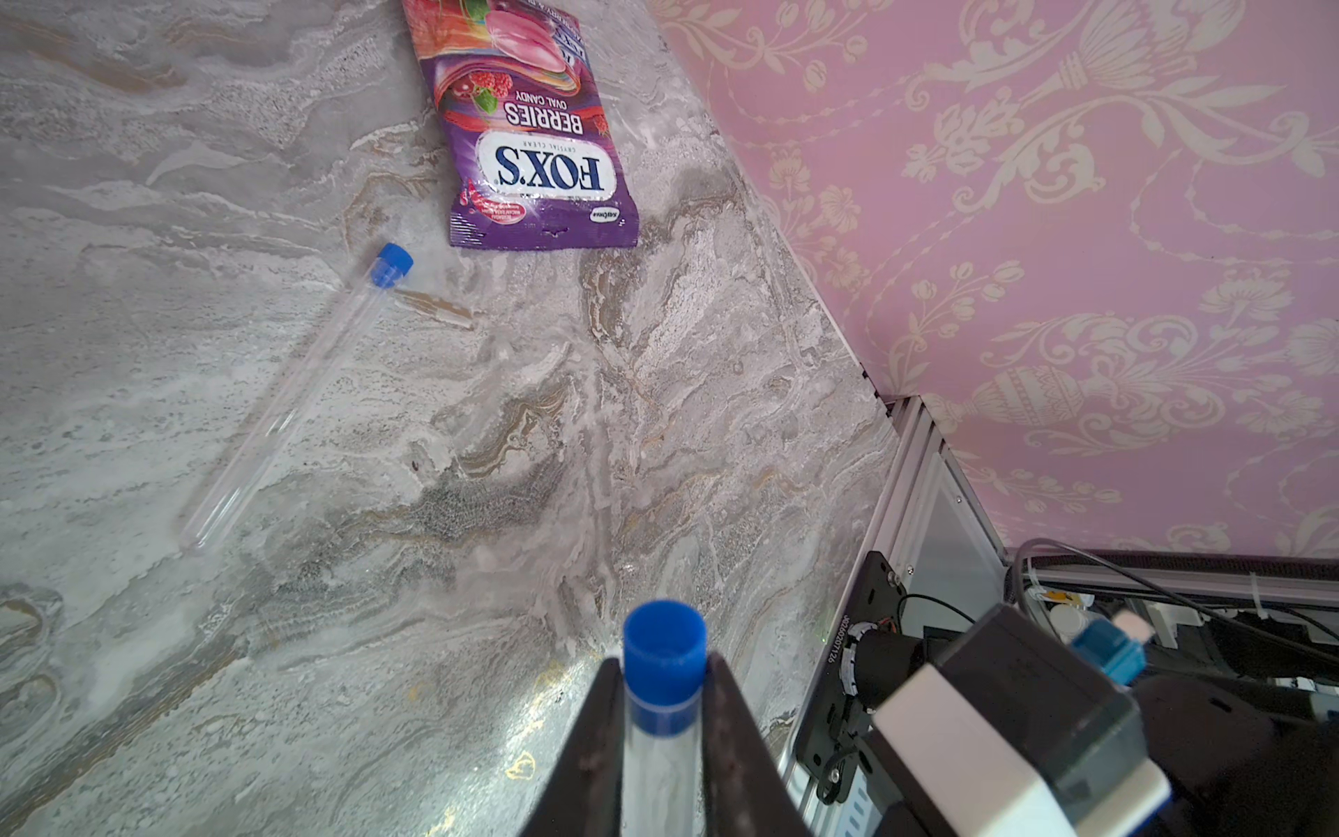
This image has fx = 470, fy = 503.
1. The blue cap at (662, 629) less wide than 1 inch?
yes
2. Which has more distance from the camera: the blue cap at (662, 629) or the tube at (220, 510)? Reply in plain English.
Farther: the tube
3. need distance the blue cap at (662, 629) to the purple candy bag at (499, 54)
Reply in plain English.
Somewhere around 12.6 inches.
